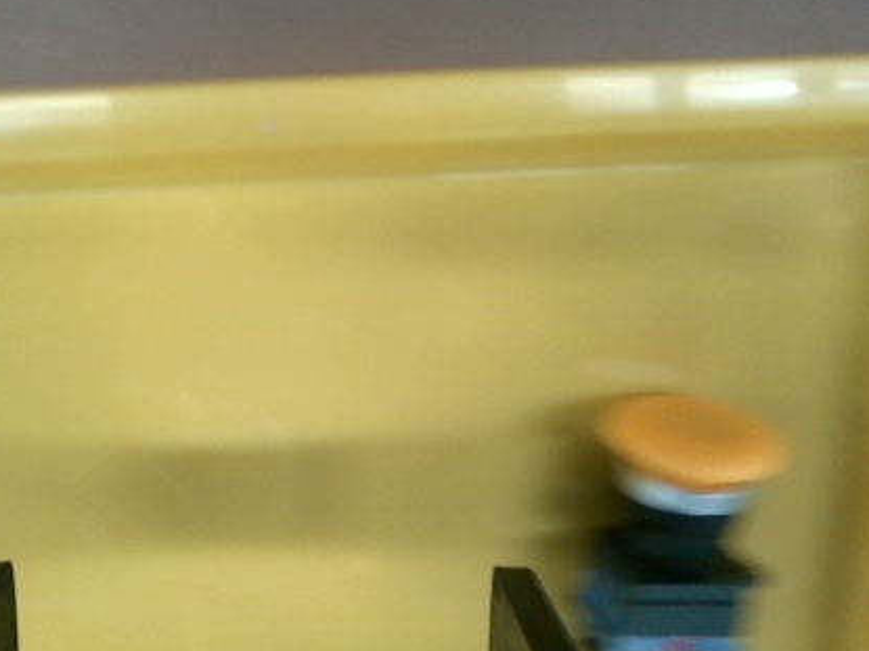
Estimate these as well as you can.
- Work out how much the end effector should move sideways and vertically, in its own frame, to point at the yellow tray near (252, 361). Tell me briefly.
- The gripper should go 0.5 cm left and 3.5 cm up.
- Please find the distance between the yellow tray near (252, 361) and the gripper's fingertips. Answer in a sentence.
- The straight-line distance between the gripper tips and the yellow tray near (252, 361) is 6.5 cm.
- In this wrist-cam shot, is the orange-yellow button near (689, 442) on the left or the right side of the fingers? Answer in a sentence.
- The lateral correction needed for the orange-yellow button near (689, 442) is to the right.
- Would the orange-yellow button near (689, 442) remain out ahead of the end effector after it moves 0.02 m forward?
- yep
